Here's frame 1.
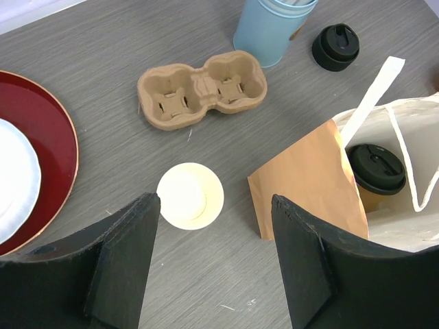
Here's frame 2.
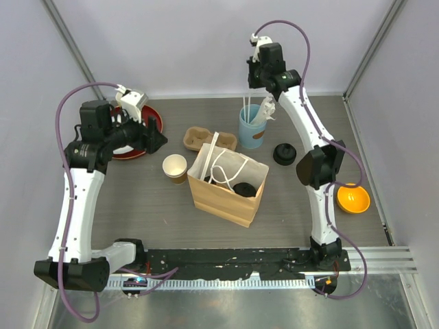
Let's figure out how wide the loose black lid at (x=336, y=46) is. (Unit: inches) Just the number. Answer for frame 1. 3.6
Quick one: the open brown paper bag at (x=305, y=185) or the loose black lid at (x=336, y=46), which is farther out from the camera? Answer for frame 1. loose black lid
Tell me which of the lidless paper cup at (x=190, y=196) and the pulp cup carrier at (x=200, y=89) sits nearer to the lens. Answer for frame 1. lidless paper cup
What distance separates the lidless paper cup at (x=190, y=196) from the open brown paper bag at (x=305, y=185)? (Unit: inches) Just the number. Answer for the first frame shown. 6.2
